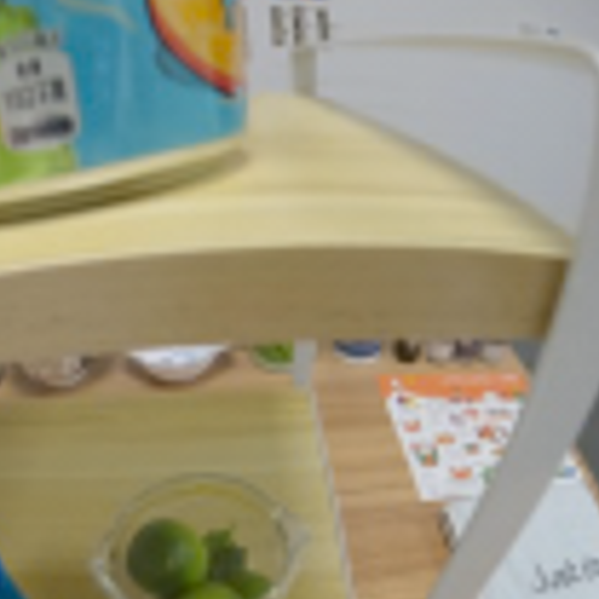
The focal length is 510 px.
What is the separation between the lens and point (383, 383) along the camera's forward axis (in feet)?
1.89

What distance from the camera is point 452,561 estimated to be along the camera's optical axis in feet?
0.25

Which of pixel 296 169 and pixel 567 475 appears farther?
pixel 567 475

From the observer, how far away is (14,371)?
1.854ft

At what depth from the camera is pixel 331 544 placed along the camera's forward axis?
0.20m

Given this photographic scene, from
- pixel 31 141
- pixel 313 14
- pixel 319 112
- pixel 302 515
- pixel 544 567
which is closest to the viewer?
pixel 31 141

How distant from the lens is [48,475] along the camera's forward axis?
0.745 feet

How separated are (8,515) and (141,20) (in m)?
0.24

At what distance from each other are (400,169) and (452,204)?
0.058 ft

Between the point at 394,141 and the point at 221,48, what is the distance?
0.173 ft

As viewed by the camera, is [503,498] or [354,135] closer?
[503,498]

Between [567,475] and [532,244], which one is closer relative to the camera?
[532,244]

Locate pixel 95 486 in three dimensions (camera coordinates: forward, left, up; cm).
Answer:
(22.3, 10.1, -9.2)

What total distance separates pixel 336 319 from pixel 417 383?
1.811 ft

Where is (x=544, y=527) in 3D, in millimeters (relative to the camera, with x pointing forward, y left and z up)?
(377, -228, -181)

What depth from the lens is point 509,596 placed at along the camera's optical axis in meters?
0.32

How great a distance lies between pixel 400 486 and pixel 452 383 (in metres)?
0.19

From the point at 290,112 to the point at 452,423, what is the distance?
1.467 feet

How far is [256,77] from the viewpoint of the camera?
67.45 inches

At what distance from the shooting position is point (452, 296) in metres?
0.05

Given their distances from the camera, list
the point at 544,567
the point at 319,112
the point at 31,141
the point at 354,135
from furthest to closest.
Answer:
the point at 544,567, the point at 319,112, the point at 354,135, the point at 31,141

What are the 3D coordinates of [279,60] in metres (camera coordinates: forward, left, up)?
(1.690, 0.028, 0.884)

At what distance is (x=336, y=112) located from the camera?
0.16 meters
